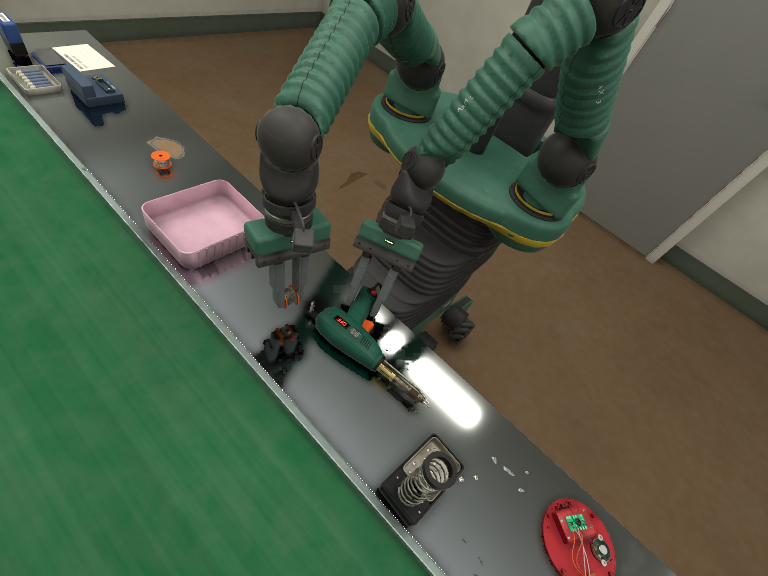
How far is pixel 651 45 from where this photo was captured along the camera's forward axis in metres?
1.98

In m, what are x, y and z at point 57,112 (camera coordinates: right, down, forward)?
(-0.720, -0.387, 0.844)

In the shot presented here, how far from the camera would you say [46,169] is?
2.372 feet

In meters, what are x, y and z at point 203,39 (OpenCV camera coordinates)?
(-1.297, -1.786, 2.754)

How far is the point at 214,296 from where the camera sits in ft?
2.17

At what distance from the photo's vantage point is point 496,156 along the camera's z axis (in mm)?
916

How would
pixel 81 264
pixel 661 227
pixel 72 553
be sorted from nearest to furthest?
pixel 72 553
pixel 81 264
pixel 661 227

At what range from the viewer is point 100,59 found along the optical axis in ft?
3.32

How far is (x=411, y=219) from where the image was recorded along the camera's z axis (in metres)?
0.58

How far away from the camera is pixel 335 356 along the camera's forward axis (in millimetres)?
649

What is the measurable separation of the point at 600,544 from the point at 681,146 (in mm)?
2310

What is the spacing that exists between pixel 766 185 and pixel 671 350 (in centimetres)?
101.8

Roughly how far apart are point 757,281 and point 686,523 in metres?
1.63

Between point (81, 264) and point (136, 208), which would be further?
point (136, 208)

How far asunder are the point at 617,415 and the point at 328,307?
4.970 ft

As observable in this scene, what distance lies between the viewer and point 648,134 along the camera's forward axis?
84.90 inches

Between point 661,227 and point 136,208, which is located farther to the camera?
point 661,227

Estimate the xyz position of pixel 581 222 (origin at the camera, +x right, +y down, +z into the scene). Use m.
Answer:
(1.302, -0.432, 2.527)

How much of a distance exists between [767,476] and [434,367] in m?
1.92

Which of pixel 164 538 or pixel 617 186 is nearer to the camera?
pixel 164 538

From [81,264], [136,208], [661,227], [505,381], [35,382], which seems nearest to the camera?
[35,382]

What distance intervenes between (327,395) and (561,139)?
2.052 feet

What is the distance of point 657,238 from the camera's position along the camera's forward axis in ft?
7.76
